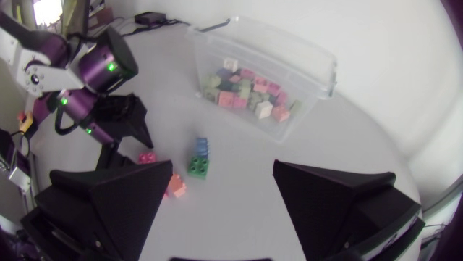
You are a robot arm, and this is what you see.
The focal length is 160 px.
Input: In a smallest-to-largest lineup, would putting the container near 283,71 before the green brick near 198,167 be a mistake?
(a) no
(b) yes
Output: b
Input: With a dark bar growing down from the image's top, would the green brick near 198,167 stay uncovered longer than the small white brick near 264,107?
(a) yes
(b) no
Output: a
Input: If held right in front of the wrist camera, which would block less of the view, the green brick near 198,167 or the container near 283,71?
(a) the green brick
(b) the container
Output: a
